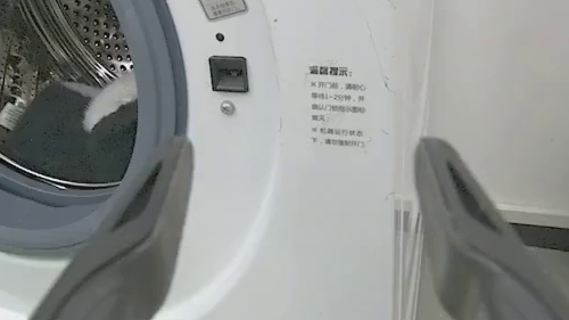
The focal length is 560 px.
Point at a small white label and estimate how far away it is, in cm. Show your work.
Location: (338, 91)
Opposite edges: (338, 65), (338, 149)
Apparent size = 149 - 65 = 84 px
True size ≈ 4.7 cm
Depth = focal length × true size / apparent size = 560 × 4.7 / 84 = 31.3 cm
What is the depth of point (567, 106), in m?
0.780
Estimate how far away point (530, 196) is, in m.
0.859
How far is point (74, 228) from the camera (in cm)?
42.5
